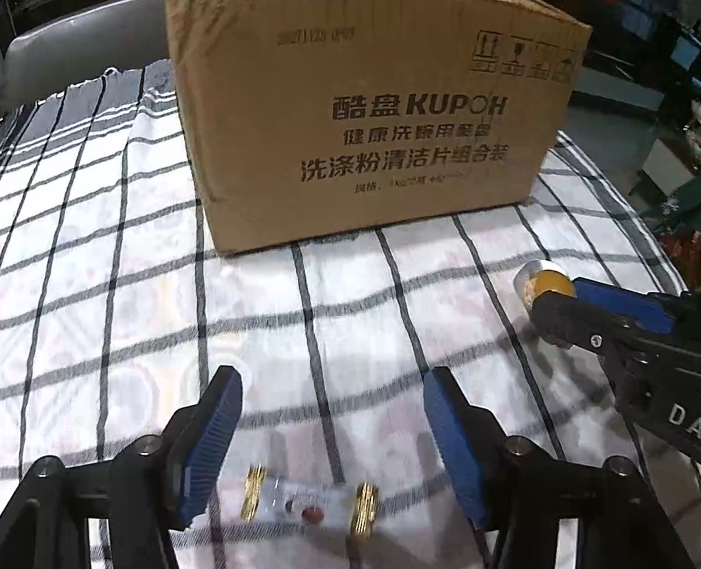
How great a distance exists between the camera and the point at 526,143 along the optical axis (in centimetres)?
21.8

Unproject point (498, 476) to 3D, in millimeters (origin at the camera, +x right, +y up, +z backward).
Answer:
(33, -43, -71)

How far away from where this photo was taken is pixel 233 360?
0.186 meters

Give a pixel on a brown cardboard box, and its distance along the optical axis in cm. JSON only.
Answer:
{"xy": [368, 109], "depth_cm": 16.6}

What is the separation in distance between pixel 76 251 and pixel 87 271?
0.089ft

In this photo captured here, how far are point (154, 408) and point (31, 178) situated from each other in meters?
0.294

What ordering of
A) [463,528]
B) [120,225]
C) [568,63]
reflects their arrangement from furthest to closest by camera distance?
[120,225]
[568,63]
[463,528]

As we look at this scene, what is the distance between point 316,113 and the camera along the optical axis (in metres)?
0.159

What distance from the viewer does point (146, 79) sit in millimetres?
375

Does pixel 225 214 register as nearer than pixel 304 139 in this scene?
No

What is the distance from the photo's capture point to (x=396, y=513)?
0.149 m

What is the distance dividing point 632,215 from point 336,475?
1.160 feet

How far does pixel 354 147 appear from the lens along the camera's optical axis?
183 mm

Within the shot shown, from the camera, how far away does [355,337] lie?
20.0 centimetres

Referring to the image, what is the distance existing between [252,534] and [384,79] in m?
0.216

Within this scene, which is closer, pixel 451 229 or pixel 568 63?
pixel 568 63

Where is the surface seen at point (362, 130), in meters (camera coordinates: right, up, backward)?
(0.007, 0.077, -0.175)

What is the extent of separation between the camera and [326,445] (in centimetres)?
16.5
